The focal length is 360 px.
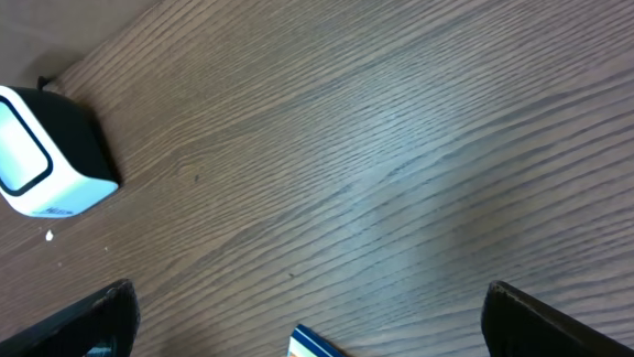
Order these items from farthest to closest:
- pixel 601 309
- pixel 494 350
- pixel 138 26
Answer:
pixel 138 26
pixel 601 309
pixel 494 350

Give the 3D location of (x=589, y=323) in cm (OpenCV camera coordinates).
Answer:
(18.9, 10.0, 25.2)

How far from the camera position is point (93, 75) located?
0.394 meters

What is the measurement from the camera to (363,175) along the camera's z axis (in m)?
0.300

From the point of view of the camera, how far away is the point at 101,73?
38.9 centimetres

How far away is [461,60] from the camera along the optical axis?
0.902ft

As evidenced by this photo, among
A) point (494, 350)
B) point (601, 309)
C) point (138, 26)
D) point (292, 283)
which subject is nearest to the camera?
point (494, 350)

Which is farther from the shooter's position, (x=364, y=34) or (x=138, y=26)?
(x=138, y=26)

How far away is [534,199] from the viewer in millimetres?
261

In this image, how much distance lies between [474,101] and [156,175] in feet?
1.009

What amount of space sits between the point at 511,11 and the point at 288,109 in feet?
0.621

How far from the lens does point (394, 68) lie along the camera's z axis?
29.1 centimetres

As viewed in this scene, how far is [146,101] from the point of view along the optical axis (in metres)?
0.370

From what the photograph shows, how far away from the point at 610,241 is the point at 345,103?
8.44 inches

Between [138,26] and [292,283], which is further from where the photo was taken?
[138,26]

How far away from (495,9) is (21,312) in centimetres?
60.7

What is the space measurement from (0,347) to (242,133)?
11.21 inches

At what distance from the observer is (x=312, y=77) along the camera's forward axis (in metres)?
0.313

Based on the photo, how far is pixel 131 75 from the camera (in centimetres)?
37.6

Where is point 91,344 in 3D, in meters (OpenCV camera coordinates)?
(-0.048, 0.036, 0.076)

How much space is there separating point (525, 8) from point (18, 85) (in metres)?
0.526

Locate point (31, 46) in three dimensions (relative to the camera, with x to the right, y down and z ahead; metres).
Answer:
(-0.302, -0.139, 0.362)
